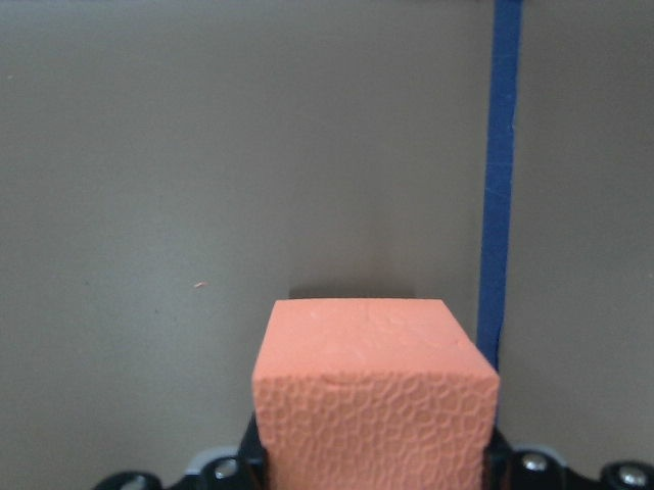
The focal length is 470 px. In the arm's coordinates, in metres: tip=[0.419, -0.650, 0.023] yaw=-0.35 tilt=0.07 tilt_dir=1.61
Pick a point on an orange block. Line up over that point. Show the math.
Orange block: at (375, 392)
Going straight down, the gripper lands at: (364, 417)
Offset right in the image ≈ 0.002 m
Offset up in the image ≈ 0.021 m
Image right, in the arm's axes = (cos(yaw), sin(yaw)) = (cos(-0.35), sin(-0.35)) = (0.939, -0.343)
Image up, in the arm's axes = (-sin(yaw), cos(yaw)) = (0.343, 0.939)
Move = offset right × image right + offset up × image up = 0.002 × (0.939, -0.343) + 0.021 × (0.343, 0.939) = (0.009, 0.019) m
Goal = tip + move = (0.419, -0.650) + (0.009, 0.019) = (0.428, -0.631) m
Length of the move = √(0.009² + 0.019²) = 0.021 m
Lined up before the move (within 0.02 m)? 0.021 ≥ 0.02, so no
